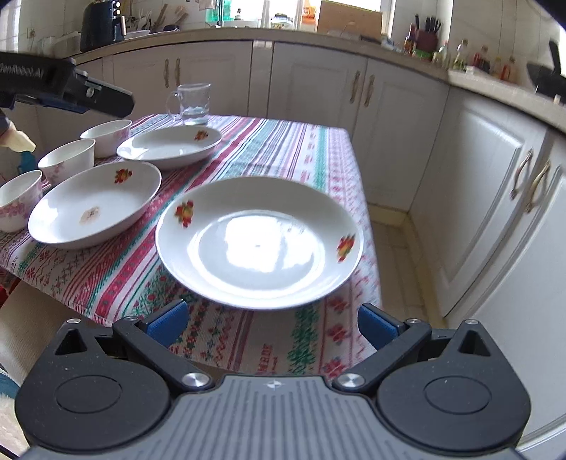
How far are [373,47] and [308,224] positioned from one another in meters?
0.908

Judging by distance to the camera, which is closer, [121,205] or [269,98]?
[121,205]

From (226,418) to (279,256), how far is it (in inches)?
7.67

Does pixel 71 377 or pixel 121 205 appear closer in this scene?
pixel 71 377

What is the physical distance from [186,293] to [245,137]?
38.1 cm

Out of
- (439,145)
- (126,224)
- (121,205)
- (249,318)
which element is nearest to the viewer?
(249,318)

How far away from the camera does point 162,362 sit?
62 millimetres

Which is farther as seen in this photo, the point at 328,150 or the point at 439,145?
the point at 439,145

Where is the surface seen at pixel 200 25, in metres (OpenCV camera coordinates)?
(-0.437, -1.289, 1.109)

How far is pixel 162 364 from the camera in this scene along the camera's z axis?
0.202ft

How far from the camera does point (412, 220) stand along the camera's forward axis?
3.722 ft

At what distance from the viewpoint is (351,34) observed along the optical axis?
3.314 feet

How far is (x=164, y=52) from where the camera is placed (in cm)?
86.8

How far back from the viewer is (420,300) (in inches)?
36.03

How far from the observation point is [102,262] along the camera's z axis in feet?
0.695

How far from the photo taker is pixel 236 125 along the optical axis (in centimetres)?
55.3

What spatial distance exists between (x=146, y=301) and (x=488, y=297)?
2.468 ft

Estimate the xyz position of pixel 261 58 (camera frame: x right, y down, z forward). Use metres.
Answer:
(-0.053, -0.744, 0.867)

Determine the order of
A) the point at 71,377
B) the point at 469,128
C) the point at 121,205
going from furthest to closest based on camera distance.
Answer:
the point at 469,128 → the point at 121,205 → the point at 71,377

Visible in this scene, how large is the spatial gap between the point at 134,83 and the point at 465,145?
4.730ft

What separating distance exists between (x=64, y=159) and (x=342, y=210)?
0.458 meters

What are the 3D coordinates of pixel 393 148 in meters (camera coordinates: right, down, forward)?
(0.515, -0.416, 1.010)

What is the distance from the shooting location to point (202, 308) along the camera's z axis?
0.624ft
